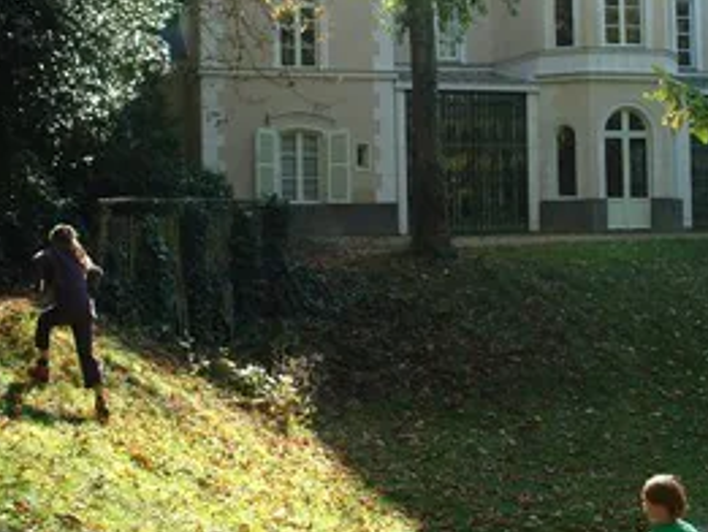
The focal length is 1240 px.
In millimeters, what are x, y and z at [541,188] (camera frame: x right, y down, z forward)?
(4773, -1975, 31363)

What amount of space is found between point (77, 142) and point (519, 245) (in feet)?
31.3

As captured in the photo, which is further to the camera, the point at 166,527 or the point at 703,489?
the point at 703,489

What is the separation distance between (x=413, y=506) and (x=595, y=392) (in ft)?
21.6

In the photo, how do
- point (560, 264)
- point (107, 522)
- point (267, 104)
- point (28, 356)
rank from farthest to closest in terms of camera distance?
point (267, 104) > point (560, 264) > point (28, 356) > point (107, 522)

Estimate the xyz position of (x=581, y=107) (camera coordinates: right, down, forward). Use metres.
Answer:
(5.76, -4.01, 30.97)

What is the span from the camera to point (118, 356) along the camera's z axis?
41.7 feet

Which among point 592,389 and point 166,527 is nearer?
point 166,527

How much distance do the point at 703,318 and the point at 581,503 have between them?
30.4ft

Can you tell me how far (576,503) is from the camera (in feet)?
39.6

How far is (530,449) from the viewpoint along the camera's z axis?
47.7 ft

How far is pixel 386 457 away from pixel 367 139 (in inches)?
670

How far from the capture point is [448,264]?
20.9 m

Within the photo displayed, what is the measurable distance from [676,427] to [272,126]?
15.3 meters

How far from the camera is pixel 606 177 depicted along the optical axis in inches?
1238

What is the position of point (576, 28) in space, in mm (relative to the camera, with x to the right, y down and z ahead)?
(5667, -6044, 31107)

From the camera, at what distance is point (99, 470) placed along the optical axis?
8570mm

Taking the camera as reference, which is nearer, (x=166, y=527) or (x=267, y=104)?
(x=166, y=527)

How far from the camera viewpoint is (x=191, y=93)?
29.5 meters

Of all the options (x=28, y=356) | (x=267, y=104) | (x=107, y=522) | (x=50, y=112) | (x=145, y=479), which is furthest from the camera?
(x=267, y=104)

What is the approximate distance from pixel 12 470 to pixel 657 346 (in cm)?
1333

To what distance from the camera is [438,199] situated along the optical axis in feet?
69.3

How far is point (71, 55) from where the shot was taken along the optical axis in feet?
52.1
